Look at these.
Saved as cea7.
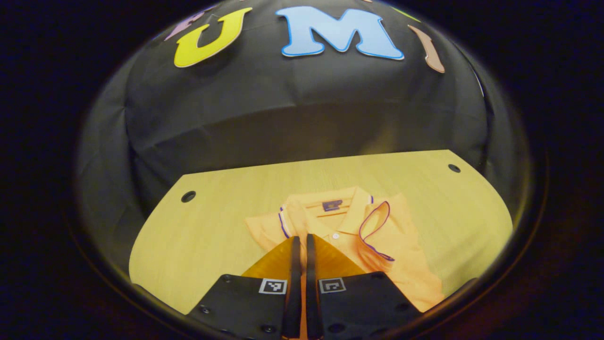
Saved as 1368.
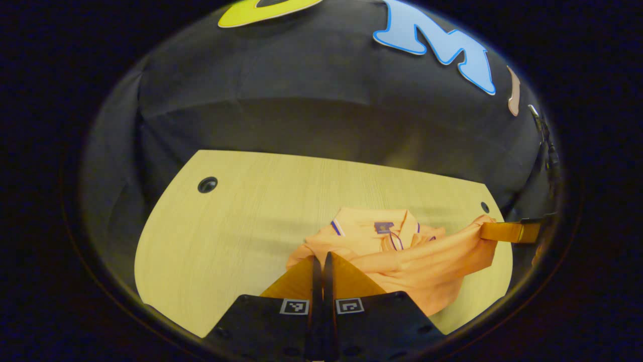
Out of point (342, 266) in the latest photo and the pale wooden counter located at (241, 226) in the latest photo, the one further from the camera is the pale wooden counter located at (241, 226) in the latest photo.
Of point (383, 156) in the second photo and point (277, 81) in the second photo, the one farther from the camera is point (383, 156) in the second photo.
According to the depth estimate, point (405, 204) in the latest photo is 355 mm from the camera.
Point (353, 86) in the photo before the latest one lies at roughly 341 mm from the camera.
